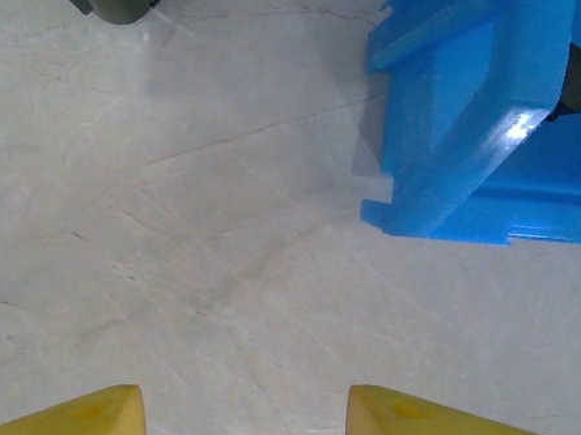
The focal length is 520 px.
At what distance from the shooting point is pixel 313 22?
0.680ft

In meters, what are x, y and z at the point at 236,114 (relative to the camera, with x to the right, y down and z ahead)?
(-0.022, -0.042, 0.206)

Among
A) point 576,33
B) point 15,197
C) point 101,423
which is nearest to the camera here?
point 101,423

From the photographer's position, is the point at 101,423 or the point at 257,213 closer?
the point at 101,423

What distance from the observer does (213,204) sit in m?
0.209

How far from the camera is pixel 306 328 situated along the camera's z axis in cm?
22.1

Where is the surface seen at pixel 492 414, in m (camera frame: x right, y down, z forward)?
(0.090, 0.089, 0.239)

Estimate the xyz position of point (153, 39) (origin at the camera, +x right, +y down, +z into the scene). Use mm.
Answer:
(-54, -70, 198)

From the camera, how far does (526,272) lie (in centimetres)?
23.3

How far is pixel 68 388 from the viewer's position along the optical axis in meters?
0.207

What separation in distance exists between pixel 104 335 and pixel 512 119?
0.171 m

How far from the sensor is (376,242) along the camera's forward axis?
221 mm

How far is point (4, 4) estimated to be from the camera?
0.187m

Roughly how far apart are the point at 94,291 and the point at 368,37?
15.2 cm

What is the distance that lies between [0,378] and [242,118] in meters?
0.148

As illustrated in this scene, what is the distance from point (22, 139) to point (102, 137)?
0.103 ft

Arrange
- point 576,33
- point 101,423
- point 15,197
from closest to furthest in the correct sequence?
1. point 101,423
2. point 15,197
3. point 576,33

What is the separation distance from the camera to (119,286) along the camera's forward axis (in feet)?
0.677

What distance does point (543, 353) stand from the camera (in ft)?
0.784

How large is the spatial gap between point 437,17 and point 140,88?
0.379 ft

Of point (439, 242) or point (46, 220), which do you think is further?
point (439, 242)

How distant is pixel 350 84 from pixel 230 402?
5.64 inches

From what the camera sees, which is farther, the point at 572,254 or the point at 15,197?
the point at 572,254
